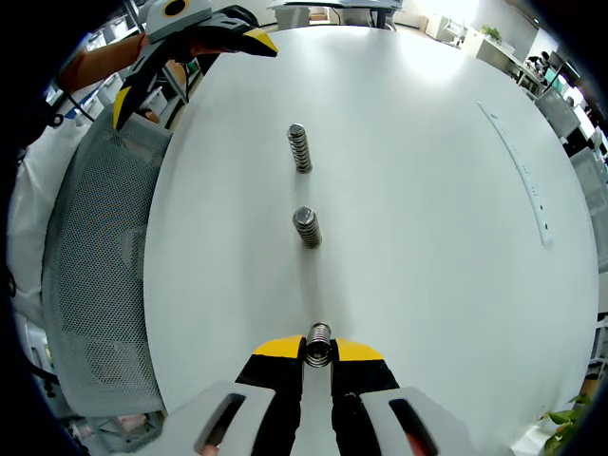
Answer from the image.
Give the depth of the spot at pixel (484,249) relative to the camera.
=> That's 0.161 m.
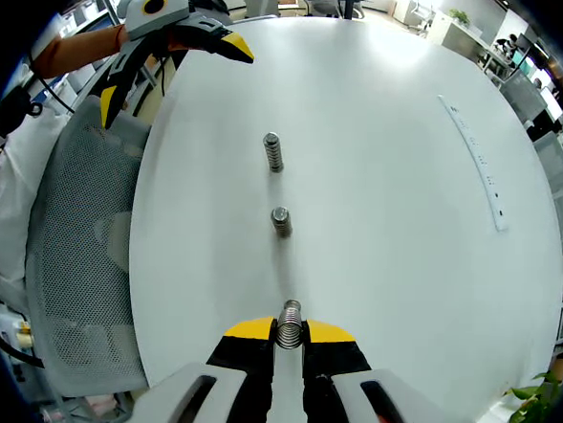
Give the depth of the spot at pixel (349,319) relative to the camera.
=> That's 0.178 m.
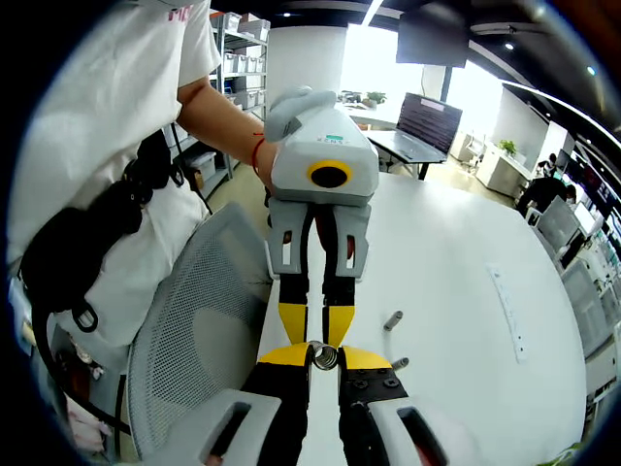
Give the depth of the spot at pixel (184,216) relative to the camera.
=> That's 0.231 m.
